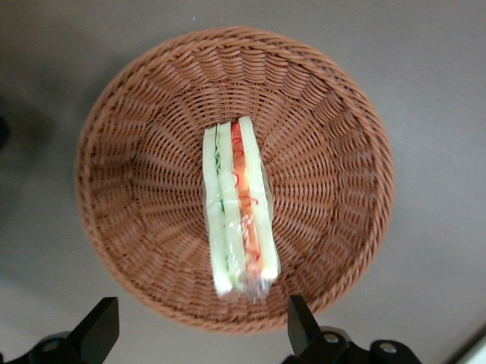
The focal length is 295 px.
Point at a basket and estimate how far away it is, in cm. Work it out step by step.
Position in the image: (152, 121)
Endpoints: (75, 179), (393, 179)
Size in the image = 393 - 75 = 318 px
Physical size ≈ 28.7 cm
Distance from the camera = focal length * physical size / size in the image = 295 * 28.7 / 318 = 26.6 cm
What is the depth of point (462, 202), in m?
0.324
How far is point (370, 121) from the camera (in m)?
0.256
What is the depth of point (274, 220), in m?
0.315
